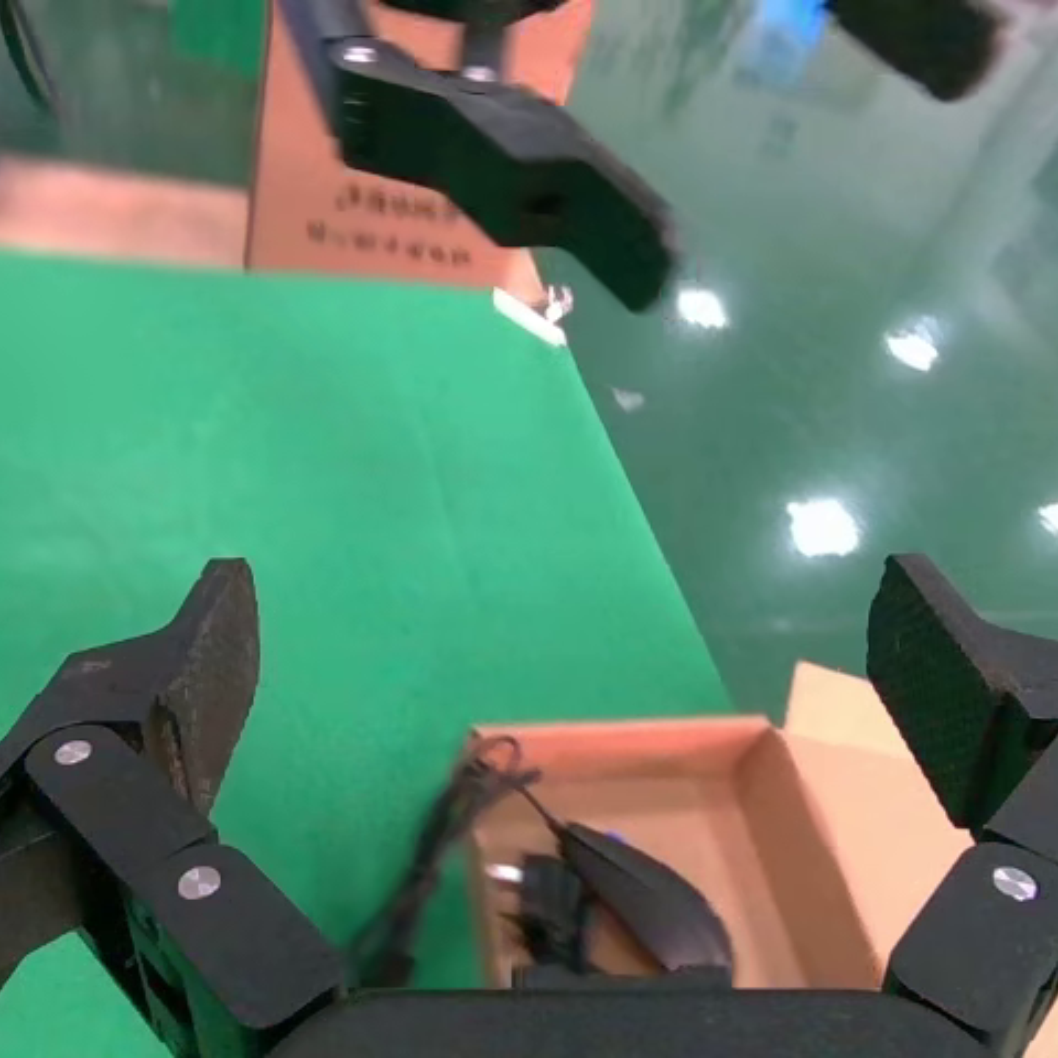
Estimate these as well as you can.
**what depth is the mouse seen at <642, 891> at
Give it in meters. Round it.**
0.47 m.

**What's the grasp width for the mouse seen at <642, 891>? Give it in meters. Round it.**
0.04 m.

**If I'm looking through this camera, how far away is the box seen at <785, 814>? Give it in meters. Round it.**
0.53 m.

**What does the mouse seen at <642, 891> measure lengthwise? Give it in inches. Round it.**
4 in.

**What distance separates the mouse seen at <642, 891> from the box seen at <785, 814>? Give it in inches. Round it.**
4 in.

